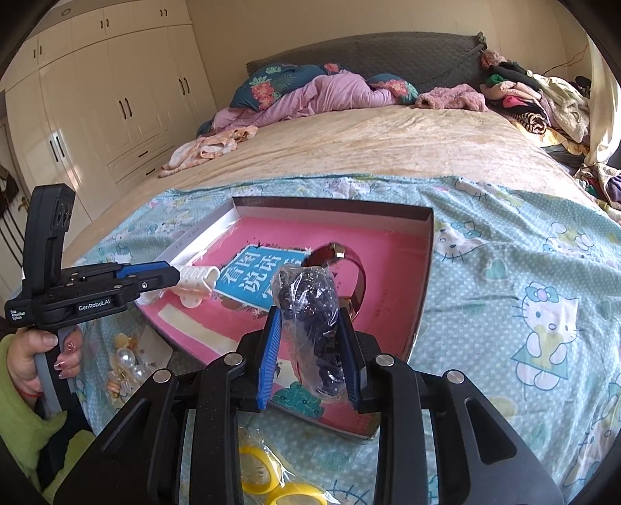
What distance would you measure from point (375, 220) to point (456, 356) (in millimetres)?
176

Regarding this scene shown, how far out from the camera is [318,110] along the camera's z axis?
126.1 cm

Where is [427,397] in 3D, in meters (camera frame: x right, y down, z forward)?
(0.040, 0.048, 0.063)

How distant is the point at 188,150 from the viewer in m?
0.999

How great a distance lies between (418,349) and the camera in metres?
0.156

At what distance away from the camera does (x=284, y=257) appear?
0.269 meters

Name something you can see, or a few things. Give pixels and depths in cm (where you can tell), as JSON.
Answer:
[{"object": "red watch", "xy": [349, 272], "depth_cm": 23.0}, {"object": "bag", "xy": [268, 478]}, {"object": "wardrobe", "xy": [97, 97]}]

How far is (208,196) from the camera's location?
504 mm

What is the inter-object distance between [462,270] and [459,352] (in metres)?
0.091

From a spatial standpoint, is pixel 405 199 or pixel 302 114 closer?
pixel 405 199

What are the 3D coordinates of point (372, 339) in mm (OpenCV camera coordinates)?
(27, 35, 94)

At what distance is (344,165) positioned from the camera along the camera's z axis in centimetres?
47.1

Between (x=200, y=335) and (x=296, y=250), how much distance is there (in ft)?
0.467

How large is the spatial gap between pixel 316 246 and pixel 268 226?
0.309 feet

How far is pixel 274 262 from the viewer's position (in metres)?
0.265

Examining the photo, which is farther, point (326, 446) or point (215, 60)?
point (215, 60)

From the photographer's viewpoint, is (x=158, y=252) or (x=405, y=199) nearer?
(x=405, y=199)

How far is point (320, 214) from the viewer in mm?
303
